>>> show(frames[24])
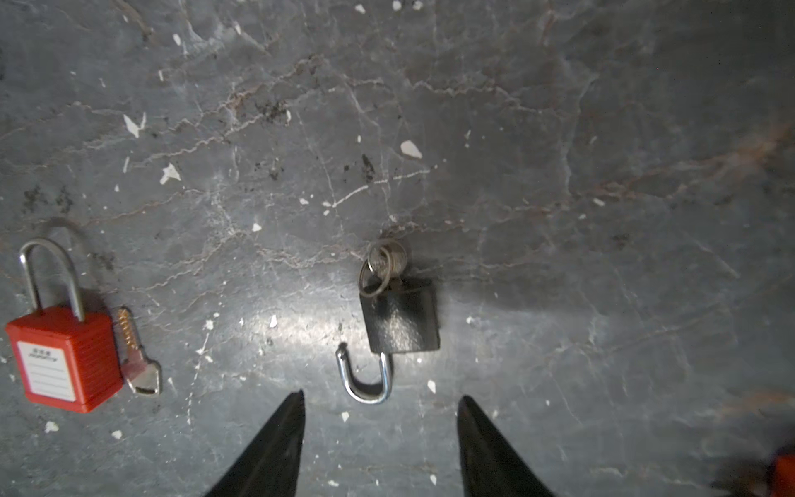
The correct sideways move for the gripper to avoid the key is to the right.
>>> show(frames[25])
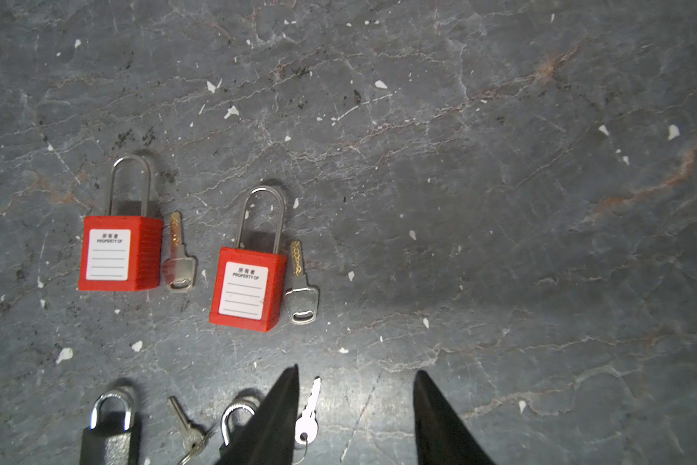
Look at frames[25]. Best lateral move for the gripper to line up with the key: left.
